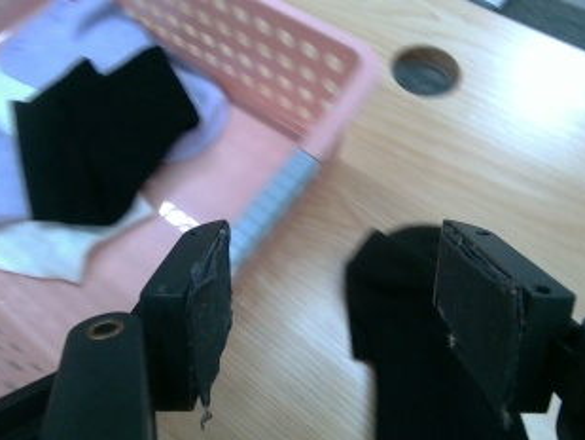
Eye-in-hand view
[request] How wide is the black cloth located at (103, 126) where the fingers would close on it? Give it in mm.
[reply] 105 millimeters
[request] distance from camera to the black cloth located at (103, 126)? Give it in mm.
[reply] 244 millimeters
